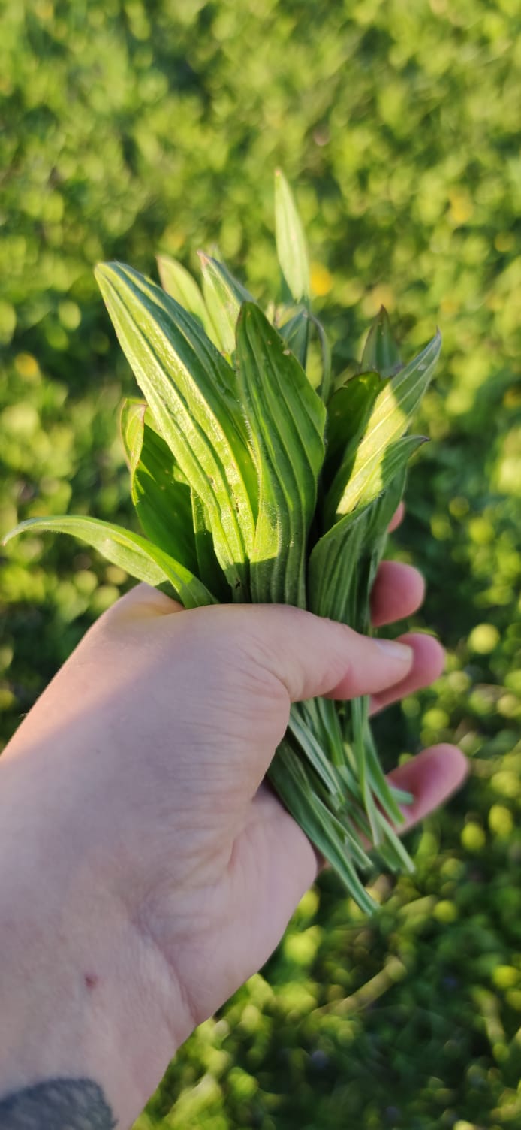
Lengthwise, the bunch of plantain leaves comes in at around 0.197m.
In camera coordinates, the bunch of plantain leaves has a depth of 0.300m.
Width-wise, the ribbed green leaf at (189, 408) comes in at 0.022m.
